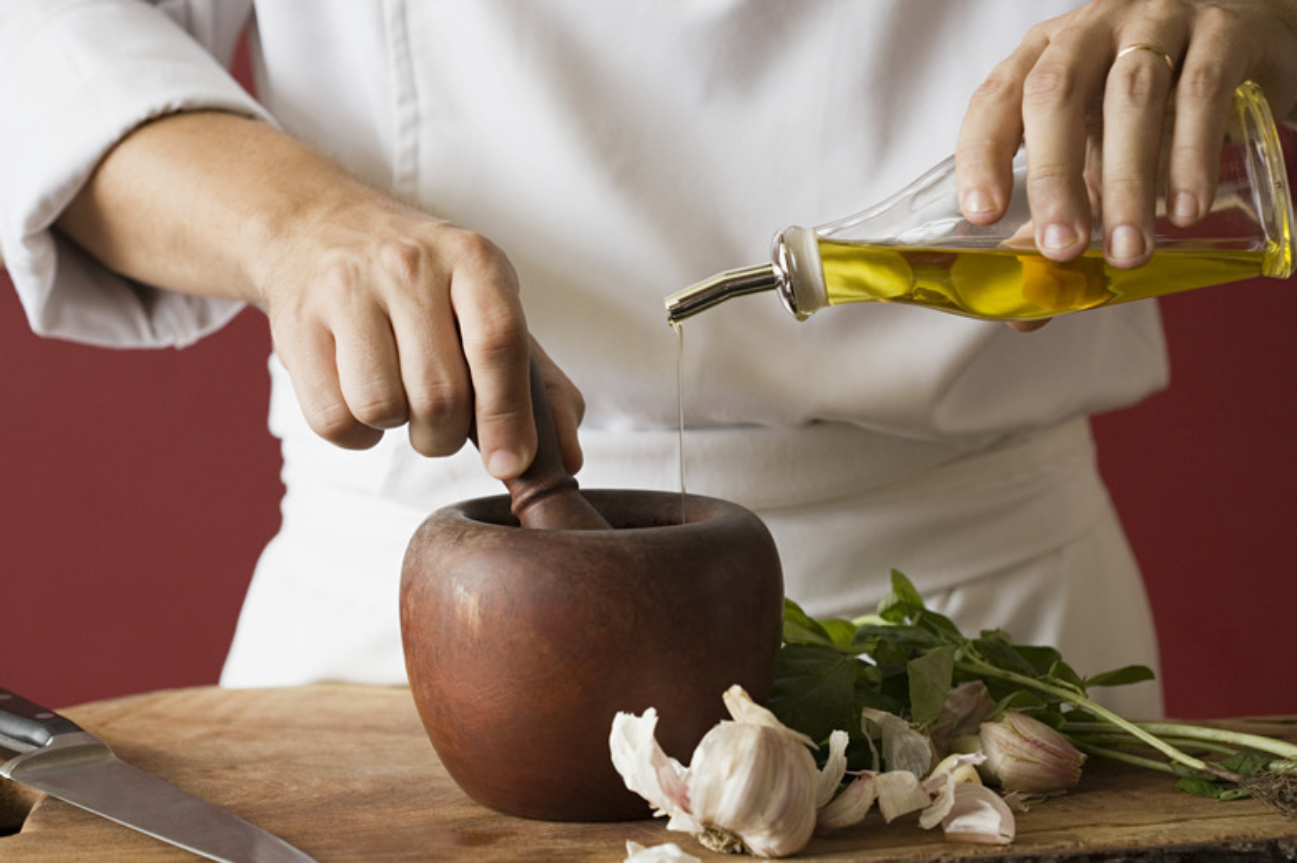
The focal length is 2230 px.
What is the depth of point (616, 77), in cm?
103.5
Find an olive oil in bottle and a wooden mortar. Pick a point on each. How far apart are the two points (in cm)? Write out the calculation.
Olive oil in bottle: pixel (1006, 256), depth ≈ 84.8 cm
Wooden mortar: pixel (581, 632), depth ≈ 79.0 cm
Offset in the image plane ≈ 21.1 cm
Depth offset = 84.8 − 79.0 = 5.8 cm
Distance = √(offset in the image plane² + depth offset²) = √(21.1² + 5.8²) = 21.9 cm
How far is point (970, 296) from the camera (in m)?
0.871
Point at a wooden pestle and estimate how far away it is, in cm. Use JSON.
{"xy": [549, 479], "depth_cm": 84.1}
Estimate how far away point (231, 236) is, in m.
0.937
